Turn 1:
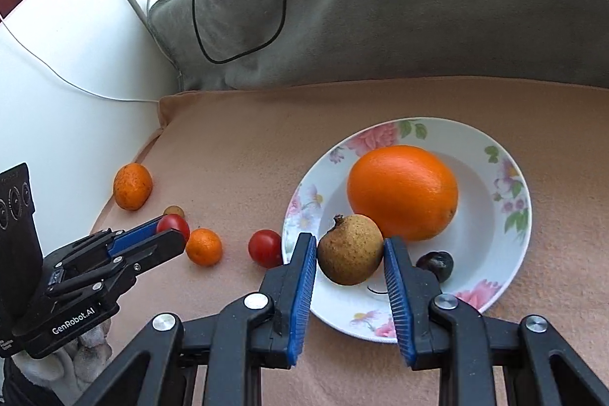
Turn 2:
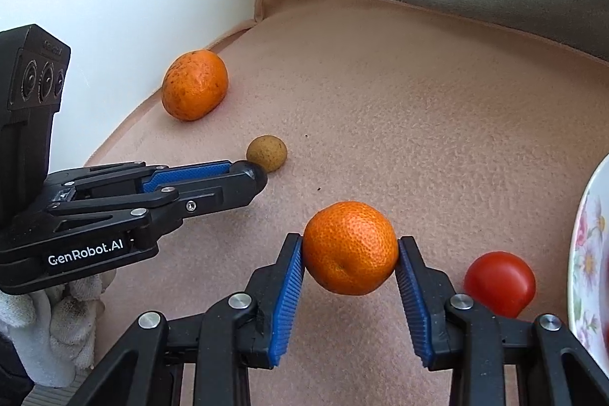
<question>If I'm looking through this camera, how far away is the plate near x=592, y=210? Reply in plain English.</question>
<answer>10.7 cm, roughly.</answer>
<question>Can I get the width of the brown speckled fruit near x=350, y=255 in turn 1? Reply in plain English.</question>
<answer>Roughly 2.5 cm.</answer>
